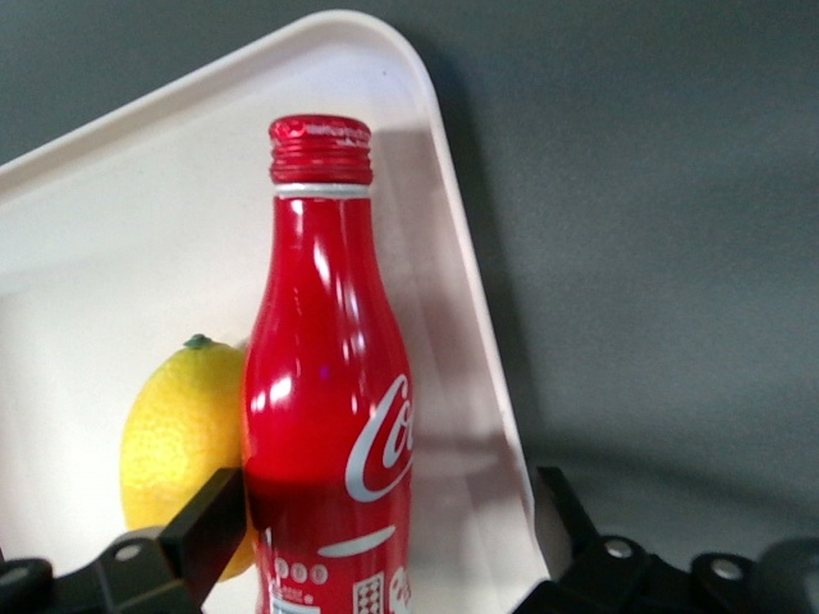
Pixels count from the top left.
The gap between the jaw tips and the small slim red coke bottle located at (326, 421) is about 0.039 meters.
